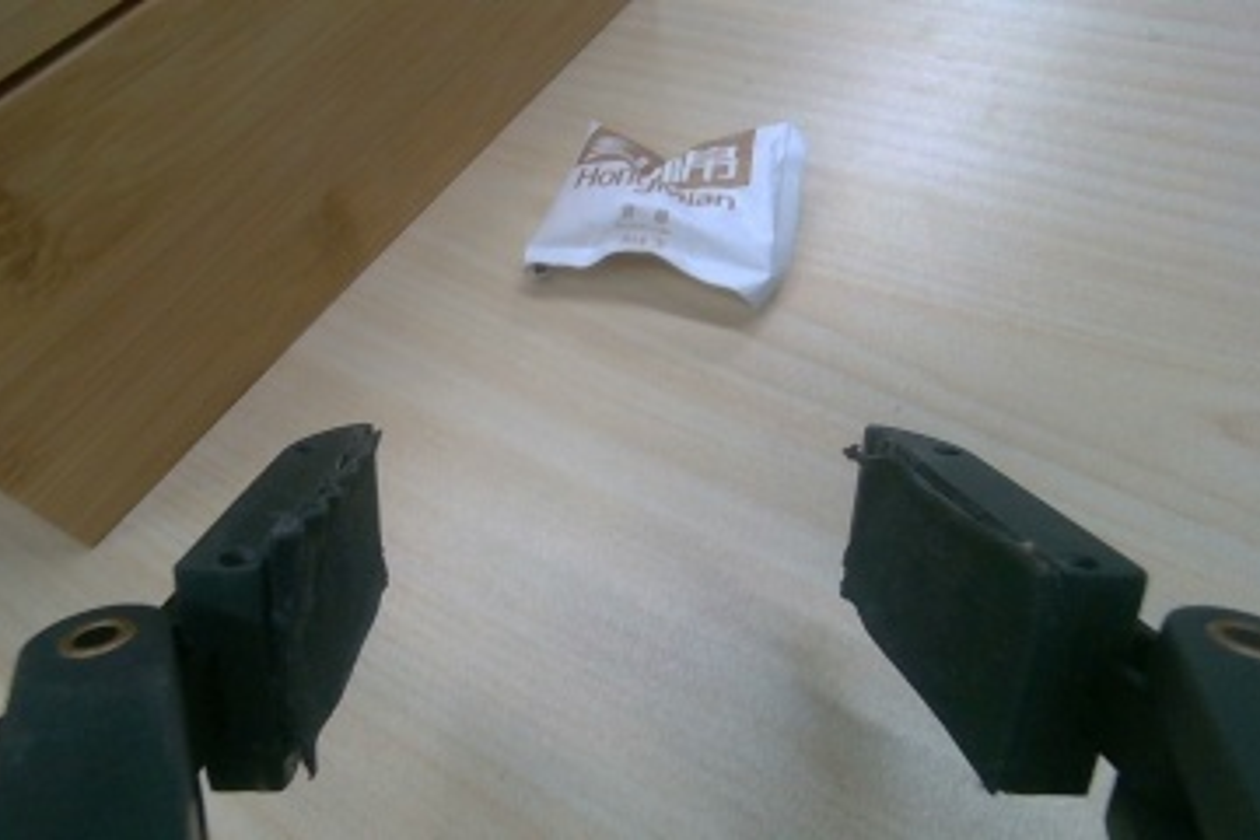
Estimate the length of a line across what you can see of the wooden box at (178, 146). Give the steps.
True size ≈ 7.1 cm
Edges: (81, 50), (331, 296)
Size in the image = √((331 − 81)² + (296 − 50)²) = 351 px
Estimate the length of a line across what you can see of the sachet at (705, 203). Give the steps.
True size ≈ 5.2 cm
Edges: (564, 183), (796, 217)
Size in the image = √((796 − 564)² + (217 − 183)²) = 234 px
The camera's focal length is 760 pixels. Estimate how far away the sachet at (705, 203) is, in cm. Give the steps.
Depth = focal length × true size ÷ size in the image = 760 × 5.2 ÷ 234 = 16.9 cm
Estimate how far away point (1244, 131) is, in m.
0.173
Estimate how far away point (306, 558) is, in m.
0.073
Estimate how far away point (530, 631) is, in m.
0.133
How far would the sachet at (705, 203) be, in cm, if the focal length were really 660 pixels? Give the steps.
Depth = focal length × true size ÷ size in the image = 660 × 5.2 ÷ 234 = 14.7 cm
